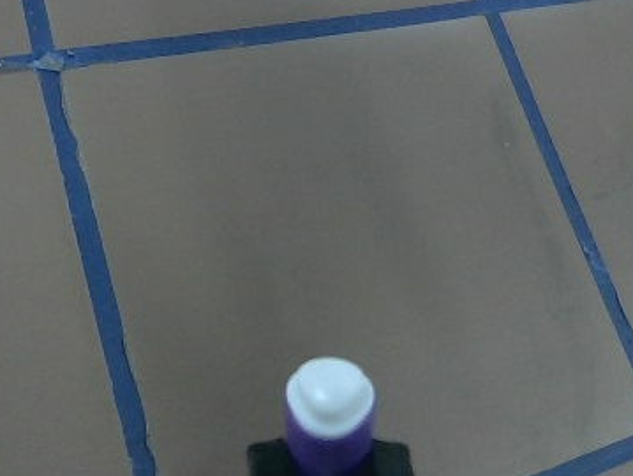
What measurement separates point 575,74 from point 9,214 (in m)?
0.308

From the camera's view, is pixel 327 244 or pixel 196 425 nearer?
pixel 196 425

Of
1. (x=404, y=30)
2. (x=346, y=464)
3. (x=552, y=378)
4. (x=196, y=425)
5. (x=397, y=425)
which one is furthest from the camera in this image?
(x=404, y=30)

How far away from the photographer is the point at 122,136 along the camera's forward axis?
1.159 ft

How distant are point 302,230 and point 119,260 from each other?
84 millimetres

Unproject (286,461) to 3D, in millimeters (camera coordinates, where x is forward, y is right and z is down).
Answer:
(148, -5, 40)

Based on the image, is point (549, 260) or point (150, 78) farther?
point (549, 260)

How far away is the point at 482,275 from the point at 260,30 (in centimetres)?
15.9

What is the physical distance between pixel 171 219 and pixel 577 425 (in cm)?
20.8

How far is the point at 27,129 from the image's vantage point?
33.9 cm

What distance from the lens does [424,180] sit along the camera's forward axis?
40.1cm

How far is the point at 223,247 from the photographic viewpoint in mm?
354

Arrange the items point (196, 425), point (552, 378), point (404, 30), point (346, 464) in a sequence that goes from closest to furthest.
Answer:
point (346, 464), point (196, 425), point (552, 378), point (404, 30)

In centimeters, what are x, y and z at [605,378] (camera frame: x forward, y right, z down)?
(40.2, 13.7, 6.6)

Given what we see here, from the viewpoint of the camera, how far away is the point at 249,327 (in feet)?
1.140

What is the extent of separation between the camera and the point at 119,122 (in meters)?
0.355

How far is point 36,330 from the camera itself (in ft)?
1.039

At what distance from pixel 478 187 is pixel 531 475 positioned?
0.446ft

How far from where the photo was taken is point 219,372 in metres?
0.337

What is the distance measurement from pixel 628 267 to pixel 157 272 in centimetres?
24.1

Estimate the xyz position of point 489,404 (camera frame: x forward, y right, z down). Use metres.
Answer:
(0.376, 0.077, 0.074)

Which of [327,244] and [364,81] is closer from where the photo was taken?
[327,244]

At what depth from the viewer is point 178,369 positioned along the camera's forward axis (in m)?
0.332
